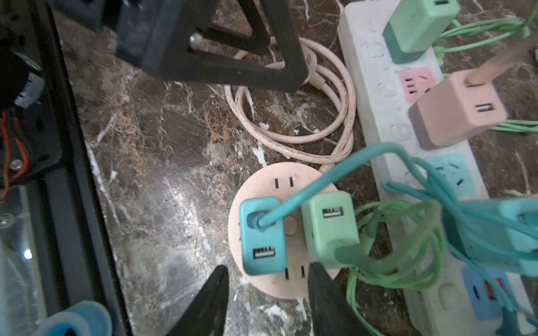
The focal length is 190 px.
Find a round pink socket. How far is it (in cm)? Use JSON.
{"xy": [279, 279], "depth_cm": 14.3}
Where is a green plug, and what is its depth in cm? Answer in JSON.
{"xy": [330, 229], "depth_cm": 10.8}
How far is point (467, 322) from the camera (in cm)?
13.7
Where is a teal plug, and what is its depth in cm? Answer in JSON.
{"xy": [262, 235], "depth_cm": 10.3}
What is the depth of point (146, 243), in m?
0.179
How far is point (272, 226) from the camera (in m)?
0.102
